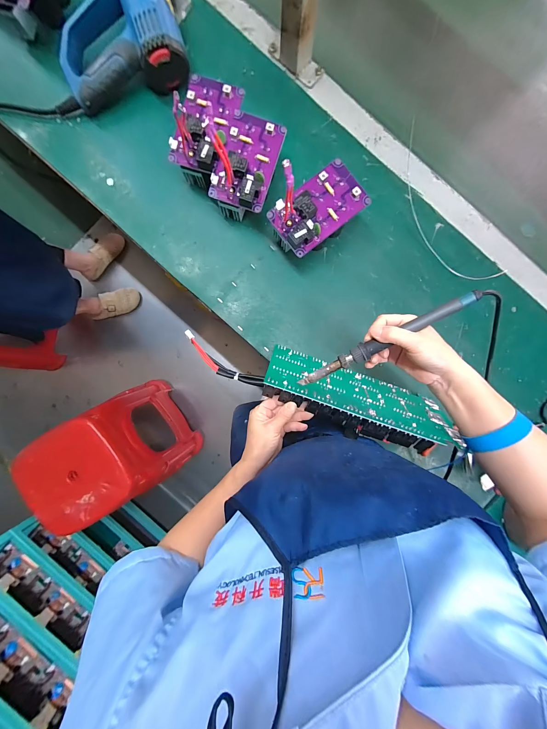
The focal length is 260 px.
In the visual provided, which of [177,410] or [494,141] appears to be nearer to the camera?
[494,141]

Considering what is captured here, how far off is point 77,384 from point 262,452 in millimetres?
1172

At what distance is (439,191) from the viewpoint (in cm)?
45.6

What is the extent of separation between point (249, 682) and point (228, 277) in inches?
17.85

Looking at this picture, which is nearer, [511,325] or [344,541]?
[344,541]

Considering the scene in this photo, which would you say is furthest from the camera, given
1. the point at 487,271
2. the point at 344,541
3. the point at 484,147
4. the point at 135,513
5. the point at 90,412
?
the point at 135,513

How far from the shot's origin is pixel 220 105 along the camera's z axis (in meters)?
0.399

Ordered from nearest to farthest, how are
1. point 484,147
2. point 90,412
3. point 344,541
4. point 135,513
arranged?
point 344,541 < point 484,147 < point 90,412 < point 135,513

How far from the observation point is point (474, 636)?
0.152m

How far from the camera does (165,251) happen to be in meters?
0.450

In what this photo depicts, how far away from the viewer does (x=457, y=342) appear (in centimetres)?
45.6

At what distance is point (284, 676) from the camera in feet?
0.462

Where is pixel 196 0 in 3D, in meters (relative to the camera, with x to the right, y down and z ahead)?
(-0.132, -0.625, 0.448)

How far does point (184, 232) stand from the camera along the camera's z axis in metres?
0.454

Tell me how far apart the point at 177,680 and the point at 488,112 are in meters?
0.850

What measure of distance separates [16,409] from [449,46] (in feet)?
5.691

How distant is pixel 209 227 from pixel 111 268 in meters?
0.962

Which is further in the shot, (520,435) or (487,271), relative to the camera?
(487,271)

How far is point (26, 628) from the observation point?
2.005 ft

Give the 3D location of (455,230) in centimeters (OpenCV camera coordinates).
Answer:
(31.8, -23.4, 45.6)

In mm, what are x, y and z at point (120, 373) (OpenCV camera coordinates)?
(-687, 42, 1169)

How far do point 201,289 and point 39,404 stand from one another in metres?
1.165

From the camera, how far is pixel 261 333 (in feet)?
1.469
